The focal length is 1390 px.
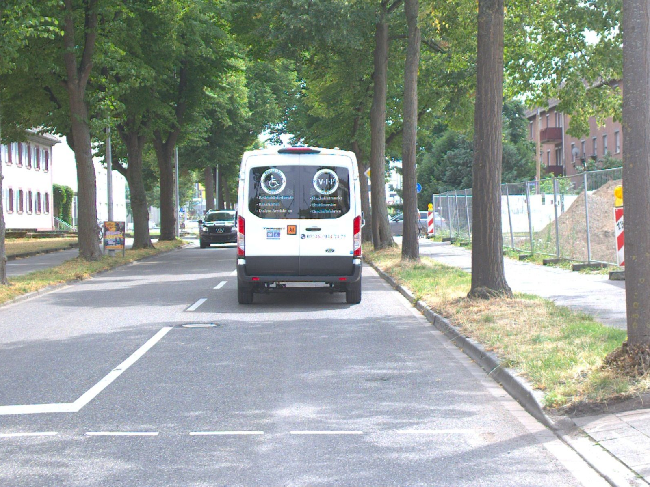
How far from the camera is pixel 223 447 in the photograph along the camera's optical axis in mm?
9101

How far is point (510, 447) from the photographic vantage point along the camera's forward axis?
9036 mm

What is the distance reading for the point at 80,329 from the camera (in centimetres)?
1878

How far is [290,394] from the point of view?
38.6ft

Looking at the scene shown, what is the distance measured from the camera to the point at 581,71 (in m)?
20.9

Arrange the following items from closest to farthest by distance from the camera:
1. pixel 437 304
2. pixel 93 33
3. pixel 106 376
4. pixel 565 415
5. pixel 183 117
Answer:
pixel 565 415 < pixel 106 376 < pixel 437 304 < pixel 93 33 < pixel 183 117

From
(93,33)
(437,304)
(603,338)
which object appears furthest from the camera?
(93,33)

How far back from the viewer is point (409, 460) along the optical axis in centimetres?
867

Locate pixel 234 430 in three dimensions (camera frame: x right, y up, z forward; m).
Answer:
(-0.64, -1.31, 9.83)

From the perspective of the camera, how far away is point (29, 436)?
9.67 meters

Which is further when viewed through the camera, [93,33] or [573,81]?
[93,33]

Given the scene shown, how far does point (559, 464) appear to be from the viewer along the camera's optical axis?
8474 millimetres

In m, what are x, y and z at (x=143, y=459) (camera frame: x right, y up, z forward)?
(-1.15, -1.36, 8.80)

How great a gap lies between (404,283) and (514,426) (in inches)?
721

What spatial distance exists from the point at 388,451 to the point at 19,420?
3.09 m

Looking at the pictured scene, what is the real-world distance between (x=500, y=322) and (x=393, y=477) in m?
8.36

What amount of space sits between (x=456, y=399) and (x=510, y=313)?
6278mm

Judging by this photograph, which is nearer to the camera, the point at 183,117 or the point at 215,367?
the point at 215,367

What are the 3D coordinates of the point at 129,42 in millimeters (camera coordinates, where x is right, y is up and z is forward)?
(-5660, 5795, 40264)

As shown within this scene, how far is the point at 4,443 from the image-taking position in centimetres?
940

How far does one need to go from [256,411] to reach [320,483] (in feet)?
9.29

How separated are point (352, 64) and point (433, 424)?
1755 inches

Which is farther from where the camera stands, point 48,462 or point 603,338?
point 603,338
